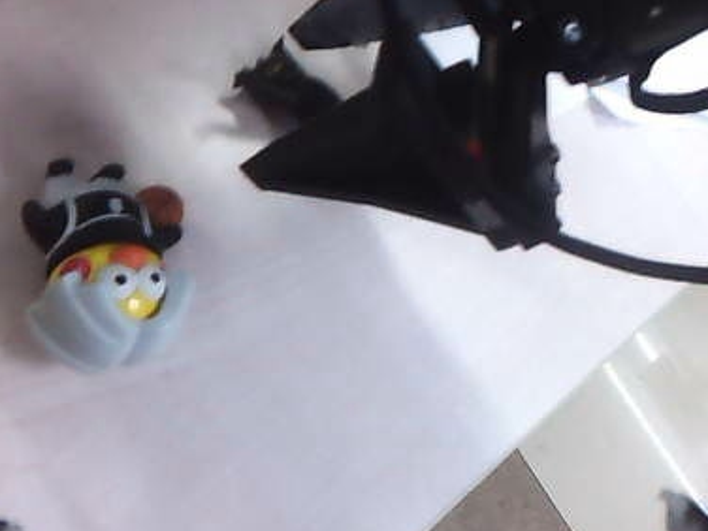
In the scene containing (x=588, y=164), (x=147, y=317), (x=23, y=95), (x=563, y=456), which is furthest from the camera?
(x=563, y=456)

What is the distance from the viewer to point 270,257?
28.7cm

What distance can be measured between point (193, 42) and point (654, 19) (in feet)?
0.543

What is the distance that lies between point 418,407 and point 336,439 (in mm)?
32

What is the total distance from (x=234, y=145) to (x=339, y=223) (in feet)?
0.148

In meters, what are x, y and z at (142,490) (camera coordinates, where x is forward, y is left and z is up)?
(0.249, 0.058, -0.062)

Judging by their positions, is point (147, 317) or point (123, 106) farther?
point (123, 106)

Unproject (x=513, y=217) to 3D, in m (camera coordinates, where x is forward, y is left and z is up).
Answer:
(0.200, -0.038, 0.011)

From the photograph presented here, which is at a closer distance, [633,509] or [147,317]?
[147,317]

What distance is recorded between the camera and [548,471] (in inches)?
46.31

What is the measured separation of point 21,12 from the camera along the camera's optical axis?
27.9cm

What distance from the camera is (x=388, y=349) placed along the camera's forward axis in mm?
295

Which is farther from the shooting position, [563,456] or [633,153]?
[563,456]

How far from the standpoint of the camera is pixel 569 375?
322mm

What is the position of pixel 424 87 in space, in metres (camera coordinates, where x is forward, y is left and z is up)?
(0.193, -0.016, 0.041)

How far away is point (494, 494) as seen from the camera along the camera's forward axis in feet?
3.717

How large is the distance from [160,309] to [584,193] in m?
0.195

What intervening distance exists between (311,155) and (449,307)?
0.322 ft

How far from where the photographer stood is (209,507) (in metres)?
0.255

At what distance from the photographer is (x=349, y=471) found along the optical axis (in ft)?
0.903

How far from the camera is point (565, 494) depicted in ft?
3.850

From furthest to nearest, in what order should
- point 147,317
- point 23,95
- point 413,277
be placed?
point 413,277, point 23,95, point 147,317

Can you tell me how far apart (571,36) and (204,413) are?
0.151m
